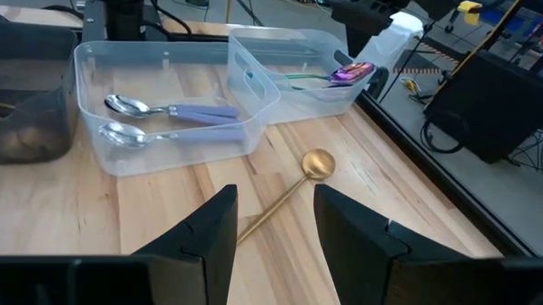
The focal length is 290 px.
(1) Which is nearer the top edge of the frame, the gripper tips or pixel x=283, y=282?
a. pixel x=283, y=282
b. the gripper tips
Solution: b.
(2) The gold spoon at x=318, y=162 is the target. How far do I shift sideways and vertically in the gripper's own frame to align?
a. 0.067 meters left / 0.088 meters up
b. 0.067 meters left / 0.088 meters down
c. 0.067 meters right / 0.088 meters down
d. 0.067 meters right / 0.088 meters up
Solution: c.
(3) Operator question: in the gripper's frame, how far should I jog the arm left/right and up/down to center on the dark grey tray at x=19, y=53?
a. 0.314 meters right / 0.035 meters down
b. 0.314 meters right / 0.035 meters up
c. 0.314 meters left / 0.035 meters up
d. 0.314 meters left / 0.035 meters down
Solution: c.
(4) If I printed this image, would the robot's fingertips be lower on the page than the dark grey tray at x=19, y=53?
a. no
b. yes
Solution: b.
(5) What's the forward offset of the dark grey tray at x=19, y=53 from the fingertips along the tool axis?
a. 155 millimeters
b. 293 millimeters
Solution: b.
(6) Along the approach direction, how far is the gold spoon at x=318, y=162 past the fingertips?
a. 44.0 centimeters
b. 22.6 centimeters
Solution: b.
